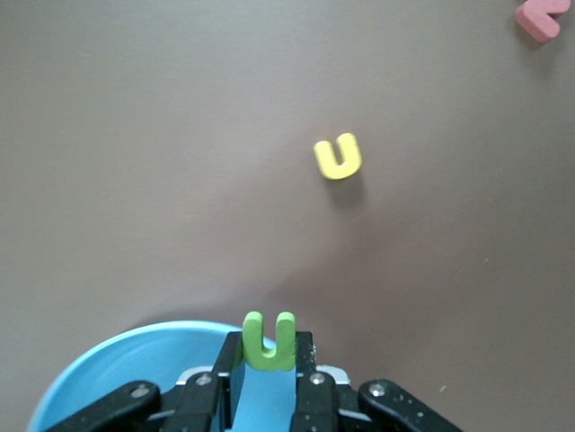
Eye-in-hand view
Input: which is deeper the point at [454, 306] or the point at [103, 402]
a: the point at [103, 402]
b: the point at [454, 306]
Output: b
Input: What is the direct line distance between the point at [3, 226] and the point at [103, 402]?
a: 11.1 cm
b: 43.2 cm
c: 27.5 cm
d: 17.5 cm
Output: d
Input: Guess how far the point at [4, 167] is from the lens.
a: 21.2 cm
b: 13.7 cm
Output: a
Input: What's the camera's distance to the point at [214, 121]?
a: 8.1 cm
b: 13.0 cm
c: 20.7 cm
Output: c
Input: Estimate how far the point at [84, 120] lies from the point at [468, 76] in the physical scene.
a: 12.6 cm
b: 42.1 cm
c: 23.0 cm
d: 77.0 cm
Output: c
Input: From this vantage point, how far off is the point at [84, 120]?
a: 71.3 cm
b: 20.8 cm
c: 47.3 cm
d: 31.4 cm
Output: b
Input: I need to know: is the point at [468, 76] over 8 cm from the camera?
a: No
b: Yes
Output: b
Input: Can you tell how far the point at [3, 226] is from the camera?
a: 43.3 cm
b: 21.6 cm
Output: b
